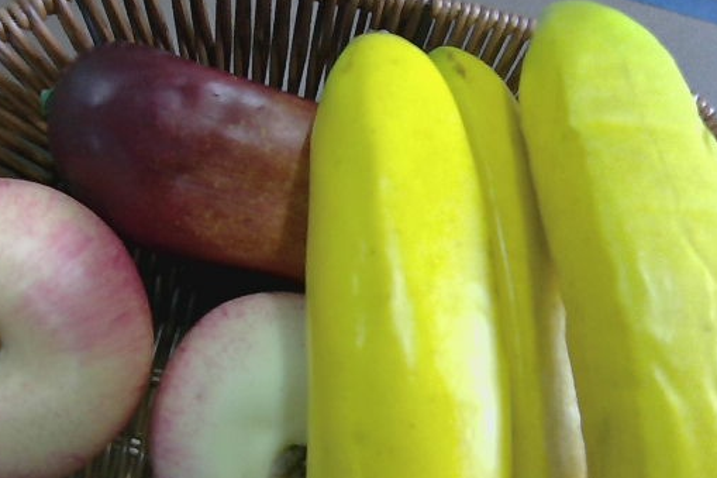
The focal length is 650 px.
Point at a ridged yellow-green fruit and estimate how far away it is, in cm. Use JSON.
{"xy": [407, 449], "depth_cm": 12.2}
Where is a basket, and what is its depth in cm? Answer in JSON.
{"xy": [264, 19], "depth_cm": 20.6}
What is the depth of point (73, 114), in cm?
18.3
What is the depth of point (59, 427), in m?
0.155
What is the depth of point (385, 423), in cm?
12.4
